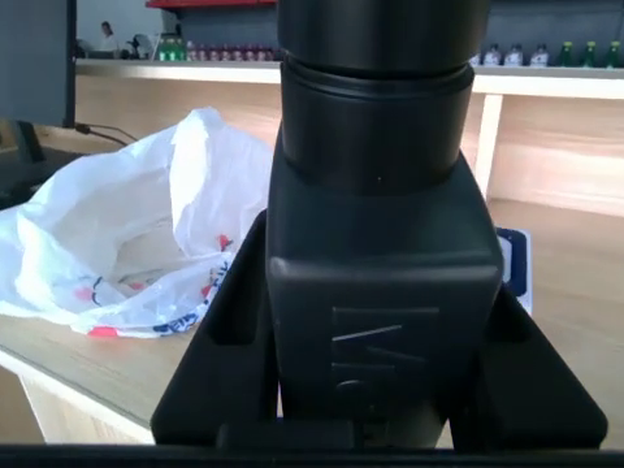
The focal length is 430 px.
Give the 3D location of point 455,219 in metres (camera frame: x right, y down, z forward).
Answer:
(0.024, -0.002, 0.069)

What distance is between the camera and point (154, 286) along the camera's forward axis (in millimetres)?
346

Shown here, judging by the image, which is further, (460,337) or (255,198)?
(255,198)

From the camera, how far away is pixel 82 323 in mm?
323

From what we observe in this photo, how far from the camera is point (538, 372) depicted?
75 mm

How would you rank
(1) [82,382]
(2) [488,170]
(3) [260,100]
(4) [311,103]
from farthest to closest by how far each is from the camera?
(3) [260,100] > (2) [488,170] > (1) [82,382] > (4) [311,103]

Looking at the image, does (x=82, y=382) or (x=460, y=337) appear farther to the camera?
(x=82, y=382)

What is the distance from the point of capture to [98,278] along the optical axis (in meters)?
0.35

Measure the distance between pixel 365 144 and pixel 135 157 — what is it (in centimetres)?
47.5

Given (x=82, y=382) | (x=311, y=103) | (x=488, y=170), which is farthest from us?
(x=488, y=170)

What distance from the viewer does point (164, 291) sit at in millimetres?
349

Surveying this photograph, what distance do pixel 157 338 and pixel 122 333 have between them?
0.089 feet

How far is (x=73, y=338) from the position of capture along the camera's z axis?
1.151 ft

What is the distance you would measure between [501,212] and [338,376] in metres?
0.52

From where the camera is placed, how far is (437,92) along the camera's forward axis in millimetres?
63

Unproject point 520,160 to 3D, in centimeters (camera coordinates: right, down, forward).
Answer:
(26.4, -9.3, 52.5)

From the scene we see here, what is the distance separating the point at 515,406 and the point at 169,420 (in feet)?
0.19

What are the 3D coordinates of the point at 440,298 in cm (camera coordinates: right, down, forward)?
(2.0, 1.0, 6.5)

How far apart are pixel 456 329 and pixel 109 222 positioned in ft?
1.55

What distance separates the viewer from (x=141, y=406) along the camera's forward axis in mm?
293

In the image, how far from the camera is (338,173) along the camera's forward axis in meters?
0.07

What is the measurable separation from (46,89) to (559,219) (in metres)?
0.71

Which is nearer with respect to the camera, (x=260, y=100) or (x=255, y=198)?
(x=255, y=198)
